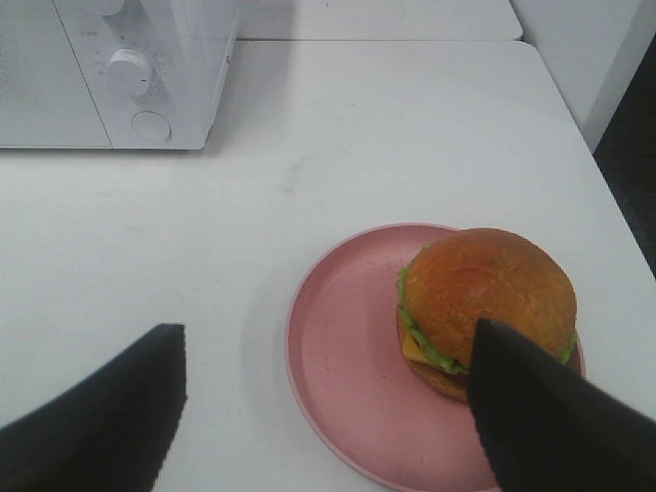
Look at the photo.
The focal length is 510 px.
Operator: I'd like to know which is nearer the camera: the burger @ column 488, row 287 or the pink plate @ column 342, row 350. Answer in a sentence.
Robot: Between the pink plate @ column 342, row 350 and the burger @ column 488, row 287, the nearer to the camera turns out to be the burger.
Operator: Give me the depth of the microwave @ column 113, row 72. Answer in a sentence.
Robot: In camera coordinates, the microwave @ column 113, row 72 has a depth of 43.3 cm.
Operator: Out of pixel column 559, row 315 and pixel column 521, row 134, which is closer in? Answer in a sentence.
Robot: Between pixel column 559, row 315 and pixel column 521, row 134, the lens is nearest to pixel column 559, row 315.
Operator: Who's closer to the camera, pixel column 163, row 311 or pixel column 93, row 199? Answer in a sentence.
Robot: Between pixel column 163, row 311 and pixel column 93, row 199, the one that comes first in depth is pixel column 163, row 311.
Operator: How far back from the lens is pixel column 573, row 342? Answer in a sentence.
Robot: Pixel column 573, row 342 has a depth from the camera of 32.7 cm.
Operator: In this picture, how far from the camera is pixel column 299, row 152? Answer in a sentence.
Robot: In camera coordinates, pixel column 299, row 152 has a depth of 54.1 cm.
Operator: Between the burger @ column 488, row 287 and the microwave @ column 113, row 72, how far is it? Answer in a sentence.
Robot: The distance of the microwave @ column 113, row 72 from the burger @ column 488, row 287 is about 34.6 cm.
